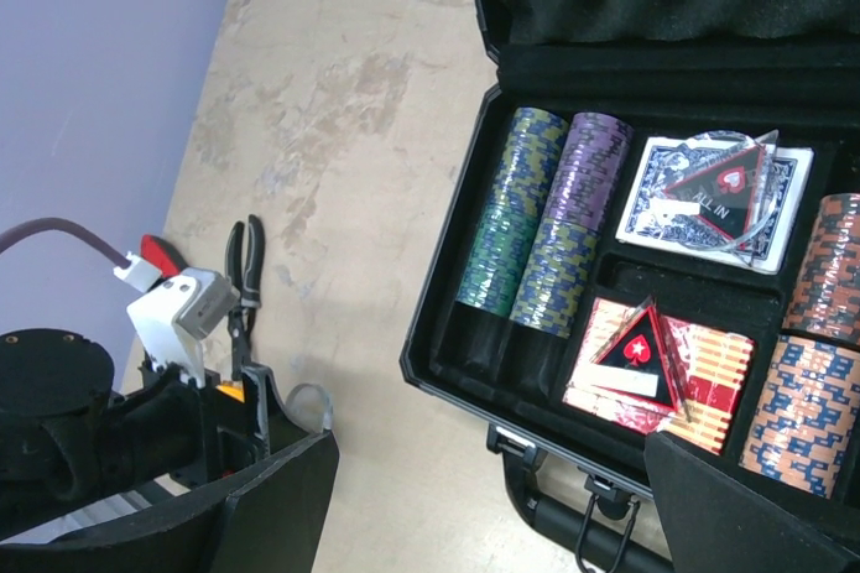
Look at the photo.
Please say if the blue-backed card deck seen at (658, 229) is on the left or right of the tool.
right
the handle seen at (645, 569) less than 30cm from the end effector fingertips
yes
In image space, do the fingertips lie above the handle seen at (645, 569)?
yes
